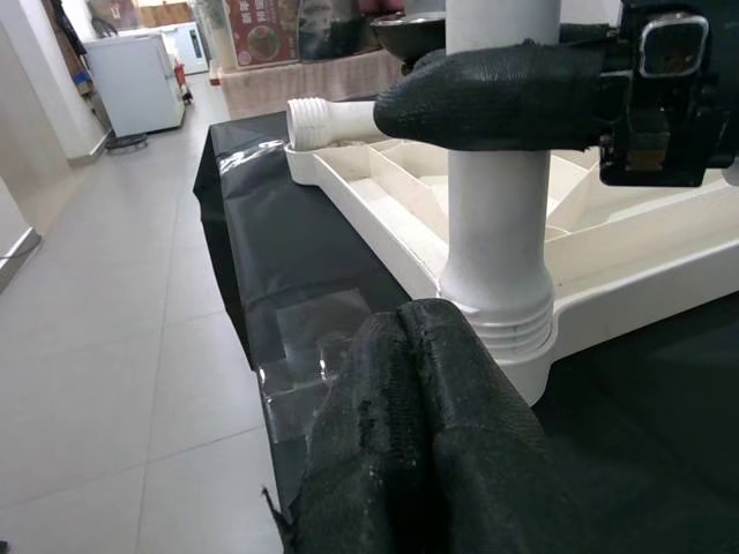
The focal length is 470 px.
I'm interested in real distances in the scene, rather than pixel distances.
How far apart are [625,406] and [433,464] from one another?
0.593 ft

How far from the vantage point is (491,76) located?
0.392 ft

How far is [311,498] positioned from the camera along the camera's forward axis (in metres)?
0.060

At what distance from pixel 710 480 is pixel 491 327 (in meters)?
0.102

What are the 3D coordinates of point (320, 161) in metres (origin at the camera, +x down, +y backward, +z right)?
(-0.098, -0.396, -0.047)

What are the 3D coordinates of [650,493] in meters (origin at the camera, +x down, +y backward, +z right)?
(0.081, -0.173, 0.102)

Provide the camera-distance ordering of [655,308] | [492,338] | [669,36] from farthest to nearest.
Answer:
[655,308], [492,338], [669,36]

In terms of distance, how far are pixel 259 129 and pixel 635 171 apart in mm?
608

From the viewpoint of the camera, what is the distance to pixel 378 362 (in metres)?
0.072

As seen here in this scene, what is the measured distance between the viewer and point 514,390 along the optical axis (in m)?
0.069

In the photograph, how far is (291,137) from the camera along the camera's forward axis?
422 millimetres

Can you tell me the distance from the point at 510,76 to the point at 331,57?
122.1 centimetres

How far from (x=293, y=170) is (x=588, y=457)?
0.339 meters

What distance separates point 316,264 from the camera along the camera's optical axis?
13.33 inches

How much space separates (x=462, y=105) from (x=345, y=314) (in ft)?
0.600

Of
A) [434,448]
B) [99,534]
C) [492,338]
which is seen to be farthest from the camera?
[99,534]

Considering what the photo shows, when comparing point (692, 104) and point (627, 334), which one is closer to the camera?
point (692, 104)

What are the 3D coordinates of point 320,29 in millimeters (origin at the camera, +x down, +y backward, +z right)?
(-621, -1166, -140)

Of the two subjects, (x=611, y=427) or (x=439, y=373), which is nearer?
(x=439, y=373)

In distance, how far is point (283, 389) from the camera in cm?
24.1

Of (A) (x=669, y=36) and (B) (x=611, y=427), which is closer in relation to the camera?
(A) (x=669, y=36)

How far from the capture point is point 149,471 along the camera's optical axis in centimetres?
95.1

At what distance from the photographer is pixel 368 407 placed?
65 millimetres
